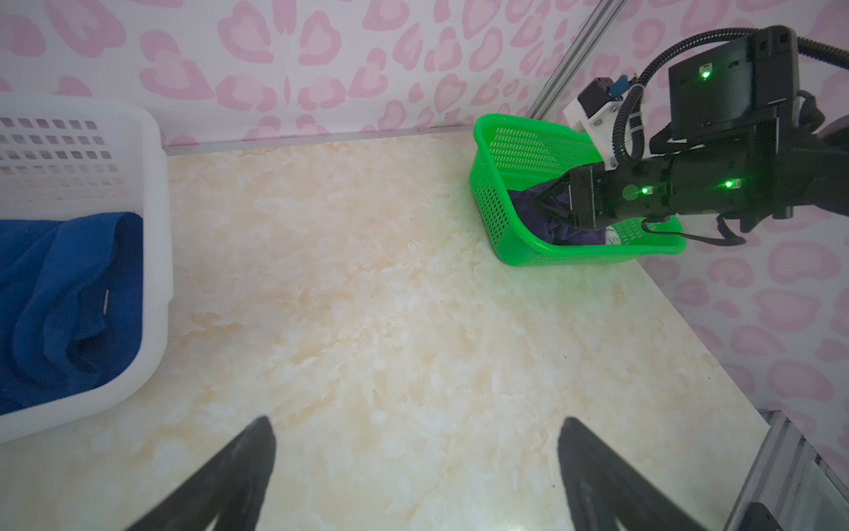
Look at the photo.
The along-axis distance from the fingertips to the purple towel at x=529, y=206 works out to 354 mm.
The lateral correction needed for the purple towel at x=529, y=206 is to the right.
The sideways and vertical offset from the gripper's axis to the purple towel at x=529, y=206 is 172 mm to the right and 34 mm down.
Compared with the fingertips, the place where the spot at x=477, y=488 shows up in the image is lower.
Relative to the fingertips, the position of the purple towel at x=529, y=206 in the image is higher.
